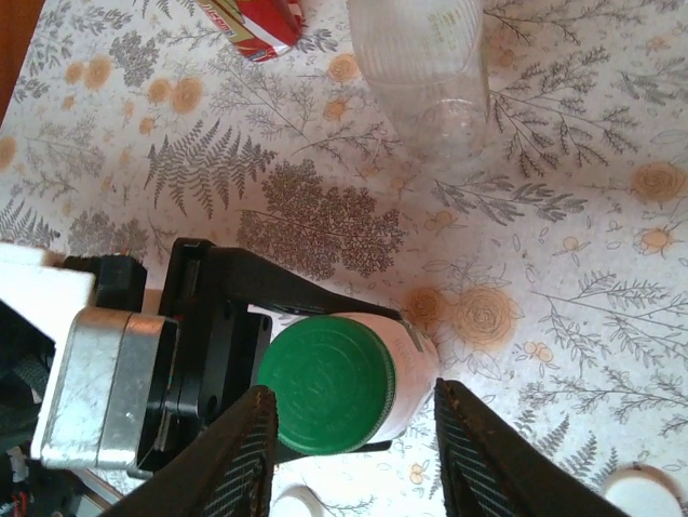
- Estimate the distance between the camera and point (197, 65). Report lengths in centimetres.
- 43.7 centimetres
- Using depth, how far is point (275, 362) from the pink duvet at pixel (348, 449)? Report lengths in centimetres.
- pink duvet not visible
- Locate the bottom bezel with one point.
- not in the image
